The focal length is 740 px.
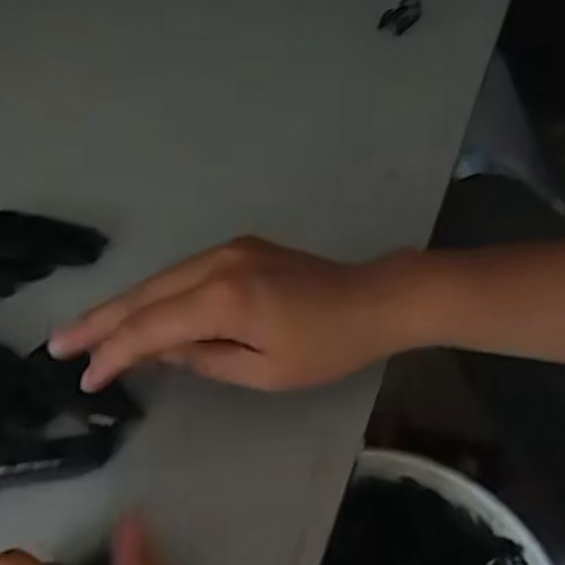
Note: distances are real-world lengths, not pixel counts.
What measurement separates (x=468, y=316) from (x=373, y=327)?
1.90 inches

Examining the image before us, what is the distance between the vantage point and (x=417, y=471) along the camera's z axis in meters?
0.57

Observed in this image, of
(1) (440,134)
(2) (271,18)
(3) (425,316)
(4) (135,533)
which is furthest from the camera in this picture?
(1) (440,134)

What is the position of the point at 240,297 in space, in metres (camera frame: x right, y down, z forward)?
(-0.017, 0.006, 0.307)

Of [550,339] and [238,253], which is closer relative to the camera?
[238,253]

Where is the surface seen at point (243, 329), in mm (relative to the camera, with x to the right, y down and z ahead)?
(-16, 19, 311)

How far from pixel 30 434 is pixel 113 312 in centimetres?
7.2

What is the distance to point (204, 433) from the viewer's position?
34.8 centimetres

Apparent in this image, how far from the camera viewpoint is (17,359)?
37.1cm

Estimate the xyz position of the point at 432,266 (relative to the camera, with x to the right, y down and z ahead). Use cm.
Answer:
(7.1, -0.8, 34.5)

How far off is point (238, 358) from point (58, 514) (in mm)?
100

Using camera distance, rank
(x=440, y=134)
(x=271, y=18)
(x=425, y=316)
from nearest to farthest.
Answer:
1. (x=425, y=316)
2. (x=271, y=18)
3. (x=440, y=134)

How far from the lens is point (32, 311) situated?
40.0 centimetres

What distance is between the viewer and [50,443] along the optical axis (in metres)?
0.35

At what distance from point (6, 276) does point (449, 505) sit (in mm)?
363

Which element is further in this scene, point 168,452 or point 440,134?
point 440,134

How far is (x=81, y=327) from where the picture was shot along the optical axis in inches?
13.14

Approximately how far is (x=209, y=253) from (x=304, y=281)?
0.04m

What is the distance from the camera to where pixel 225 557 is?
1.062 feet

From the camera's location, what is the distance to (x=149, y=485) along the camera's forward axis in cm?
33.6

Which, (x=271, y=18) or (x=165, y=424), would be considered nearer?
(x=165, y=424)

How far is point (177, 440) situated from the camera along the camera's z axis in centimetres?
34.8

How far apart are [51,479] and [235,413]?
0.08m
